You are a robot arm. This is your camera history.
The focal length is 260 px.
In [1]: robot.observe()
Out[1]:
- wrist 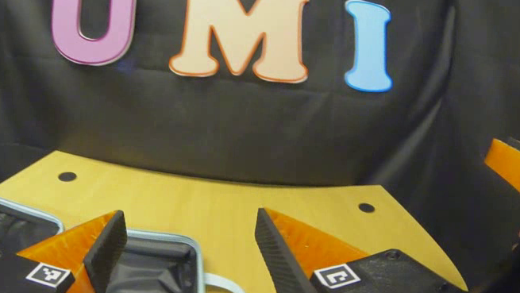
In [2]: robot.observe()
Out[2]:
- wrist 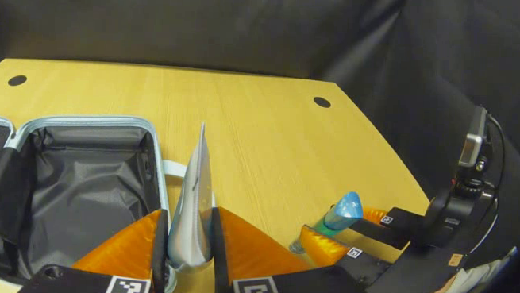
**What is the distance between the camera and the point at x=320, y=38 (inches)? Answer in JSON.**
{"estimate_in": 27}

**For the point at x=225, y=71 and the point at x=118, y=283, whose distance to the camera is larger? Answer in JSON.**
{"estimate": "point at x=225, y=71"}

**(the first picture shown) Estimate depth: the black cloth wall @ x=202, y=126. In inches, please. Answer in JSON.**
{"estimate_in": 24}

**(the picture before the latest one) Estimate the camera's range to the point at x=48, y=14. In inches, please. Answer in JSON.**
{"estimate_in": 16}

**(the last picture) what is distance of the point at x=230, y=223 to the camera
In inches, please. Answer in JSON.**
{"estimate_in": 5}

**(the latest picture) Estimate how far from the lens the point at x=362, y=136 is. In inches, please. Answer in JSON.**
{"estimate_in": 25}

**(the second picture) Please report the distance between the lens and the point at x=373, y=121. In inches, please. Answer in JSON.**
{"estimate_in": 33}

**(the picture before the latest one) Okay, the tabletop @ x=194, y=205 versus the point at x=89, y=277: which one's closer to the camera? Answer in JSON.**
{"estimate": "point at x=89, y=277"}

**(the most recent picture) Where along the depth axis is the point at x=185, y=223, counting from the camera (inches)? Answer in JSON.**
{"estimate_in": 4}

